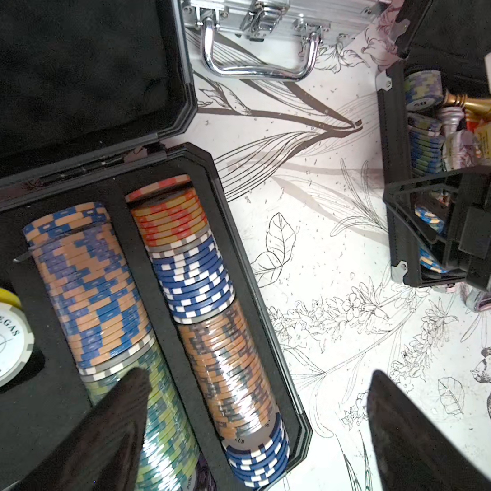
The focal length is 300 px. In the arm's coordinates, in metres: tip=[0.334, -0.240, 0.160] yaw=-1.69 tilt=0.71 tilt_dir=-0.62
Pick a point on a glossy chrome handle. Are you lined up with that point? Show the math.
Glossy chrome handle: at (244, 72)
Spot straight below the gripper: (204, 330)
Gap right in the picture: about 0.040 m
Gap up in the picture: about 0.184 m
Picture right, in the arm's axes = (cos(yaw), sin(yaw)) = (cos(-1.69), sin(-1.69)) = (-0.119, -0.993)
Picture up, in the arm's axes = (-sin(yaw), cos(yaw)) = (0.993, -0.119)
Move = gap right * picture right + gap up * picture up = 0.040 * (-0.119, -0.993) + 0.184 * (0.993, -0.119) = (0.178, -0.062) m
Goal = tip + move = (0.334, -0.240) + (0.178, -0.062) = (0.512, -0.302) m
Length of the move = sqrt(0.178^2 + (-0.062)^2) = 0.188 m
Lined up (within 0.02 m)? 0.188 >= 0.02, so no
